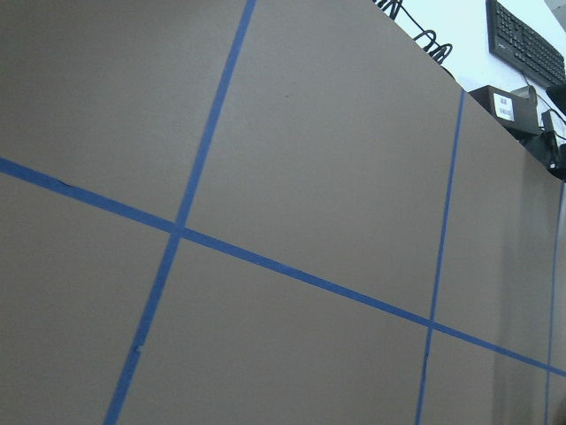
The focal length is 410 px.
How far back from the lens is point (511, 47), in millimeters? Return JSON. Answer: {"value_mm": 1040}
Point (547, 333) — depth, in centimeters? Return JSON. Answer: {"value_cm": 79.7}
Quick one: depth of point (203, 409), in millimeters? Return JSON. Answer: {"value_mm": 363}
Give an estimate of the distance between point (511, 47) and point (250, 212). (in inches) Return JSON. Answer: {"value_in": 38.3}
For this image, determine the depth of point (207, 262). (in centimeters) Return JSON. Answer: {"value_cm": 38.0}
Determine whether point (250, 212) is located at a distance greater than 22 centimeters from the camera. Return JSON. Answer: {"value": true}
